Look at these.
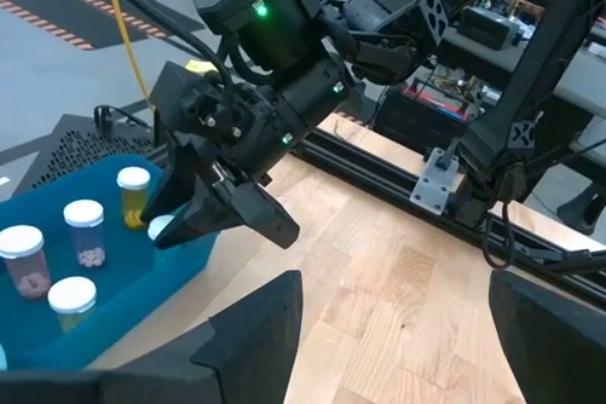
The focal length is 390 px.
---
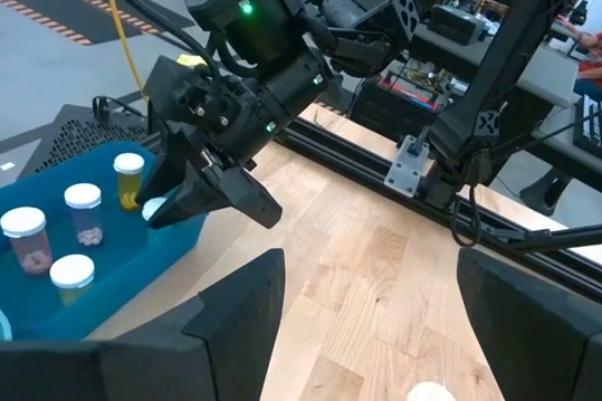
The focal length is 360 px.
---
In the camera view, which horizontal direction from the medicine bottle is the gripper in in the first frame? right
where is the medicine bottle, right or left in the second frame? left
